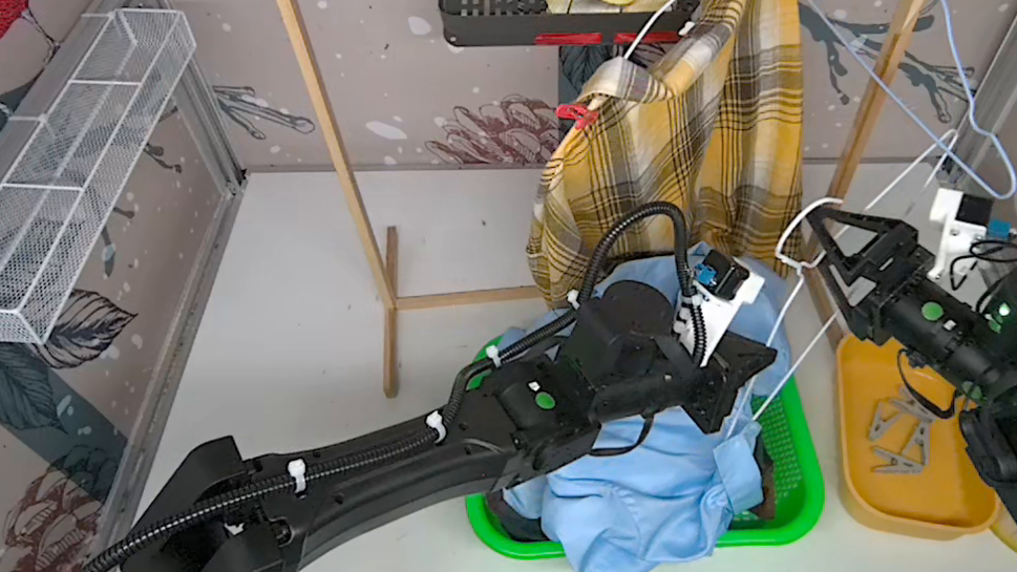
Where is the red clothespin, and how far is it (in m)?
(583, 120), 0.693 m
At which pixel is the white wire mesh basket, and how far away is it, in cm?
(2, 292), 69.8 cm
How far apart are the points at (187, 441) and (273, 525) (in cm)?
60.3
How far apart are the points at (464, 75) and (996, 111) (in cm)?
81.8
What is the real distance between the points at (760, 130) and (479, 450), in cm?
60.5
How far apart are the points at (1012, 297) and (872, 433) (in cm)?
45.1
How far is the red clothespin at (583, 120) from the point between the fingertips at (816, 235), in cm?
24.1
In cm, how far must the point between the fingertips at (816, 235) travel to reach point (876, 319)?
10.7
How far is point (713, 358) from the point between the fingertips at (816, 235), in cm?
16.5
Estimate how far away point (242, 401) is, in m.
0.98
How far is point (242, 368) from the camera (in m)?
1.01
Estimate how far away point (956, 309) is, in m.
0.61
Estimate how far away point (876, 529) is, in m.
0.84
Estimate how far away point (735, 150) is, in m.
0.97
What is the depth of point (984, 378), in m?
0.58
